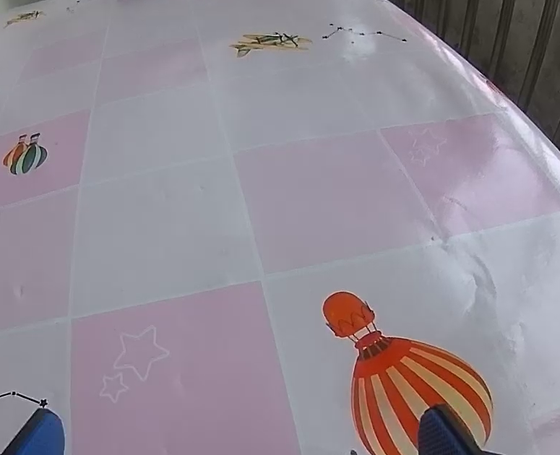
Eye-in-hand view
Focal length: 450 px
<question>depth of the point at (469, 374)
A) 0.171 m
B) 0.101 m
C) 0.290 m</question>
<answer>A)</answer>
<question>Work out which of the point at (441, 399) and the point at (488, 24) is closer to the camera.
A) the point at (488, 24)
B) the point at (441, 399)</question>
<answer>B)</answer>
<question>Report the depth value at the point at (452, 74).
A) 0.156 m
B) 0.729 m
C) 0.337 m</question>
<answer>C)</answer>
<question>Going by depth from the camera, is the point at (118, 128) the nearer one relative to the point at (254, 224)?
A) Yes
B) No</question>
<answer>B)</answer>
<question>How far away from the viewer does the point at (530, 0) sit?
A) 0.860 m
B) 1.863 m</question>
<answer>A)</answer>
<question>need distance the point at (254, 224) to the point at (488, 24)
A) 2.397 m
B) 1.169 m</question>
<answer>B)</answer>
